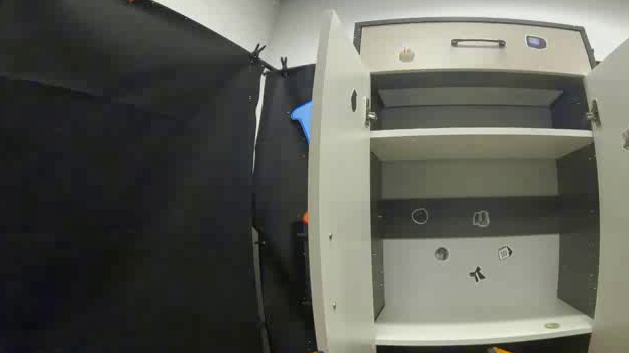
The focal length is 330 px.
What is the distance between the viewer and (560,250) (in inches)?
27.11

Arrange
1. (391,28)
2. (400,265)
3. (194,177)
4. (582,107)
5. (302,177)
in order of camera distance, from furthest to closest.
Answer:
1. (302,177)
2. (194,177)
3. (400,265)
4. (391,28)
5. (582,107)

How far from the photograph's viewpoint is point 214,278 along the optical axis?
1.119 m

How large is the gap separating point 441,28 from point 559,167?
1.804 ft

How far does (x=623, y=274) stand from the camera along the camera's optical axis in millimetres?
344

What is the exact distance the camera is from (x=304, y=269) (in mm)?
1315

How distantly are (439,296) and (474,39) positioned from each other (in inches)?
31.00

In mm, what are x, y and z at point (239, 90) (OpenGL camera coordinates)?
(-334, 414, -1317)

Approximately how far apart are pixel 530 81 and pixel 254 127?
1.101 meters

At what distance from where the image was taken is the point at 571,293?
1.895 ft

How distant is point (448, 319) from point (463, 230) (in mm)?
297

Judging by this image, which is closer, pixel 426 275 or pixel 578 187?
pixel 578 187

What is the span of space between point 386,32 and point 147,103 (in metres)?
0.744

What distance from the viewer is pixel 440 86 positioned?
0.745 m

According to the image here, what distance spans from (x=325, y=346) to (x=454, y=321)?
1.450 feet

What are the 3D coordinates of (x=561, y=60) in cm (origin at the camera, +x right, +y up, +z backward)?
(52.9, 33.3, -53.5)

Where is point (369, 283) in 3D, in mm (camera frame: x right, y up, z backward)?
(100, -238, -590)

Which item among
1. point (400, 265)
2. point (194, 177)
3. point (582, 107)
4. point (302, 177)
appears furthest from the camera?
point (302, 177)

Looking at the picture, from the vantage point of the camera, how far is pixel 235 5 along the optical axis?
5.799 feet

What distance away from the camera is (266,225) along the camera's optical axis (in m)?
1.382

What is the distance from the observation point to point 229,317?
1.137m

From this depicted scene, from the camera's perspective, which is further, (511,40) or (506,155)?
(506,155)

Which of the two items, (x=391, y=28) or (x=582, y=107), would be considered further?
(x=391, y=28)
